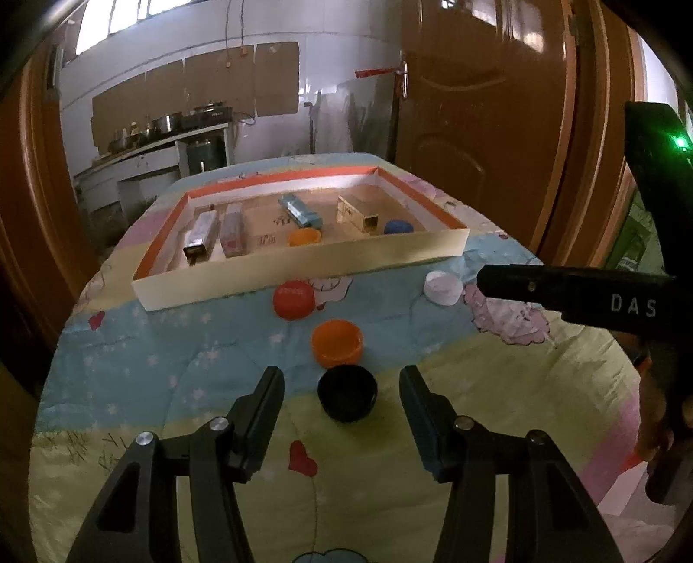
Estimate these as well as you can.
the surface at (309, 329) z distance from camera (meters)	0.174
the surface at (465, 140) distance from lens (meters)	0.625
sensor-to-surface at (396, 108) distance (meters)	0.996
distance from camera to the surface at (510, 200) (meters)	0.531
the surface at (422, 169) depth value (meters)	0.920
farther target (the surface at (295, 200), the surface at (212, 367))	surface at (295, 200)
